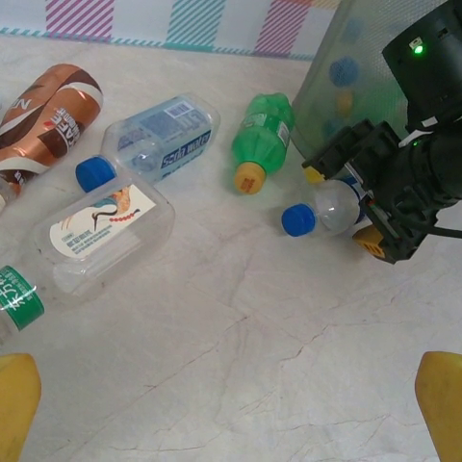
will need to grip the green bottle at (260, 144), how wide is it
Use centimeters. 5.5 centimeters
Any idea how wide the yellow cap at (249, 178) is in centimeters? 2.9 centimeters
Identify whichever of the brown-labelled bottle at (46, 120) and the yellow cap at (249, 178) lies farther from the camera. The yellow cap
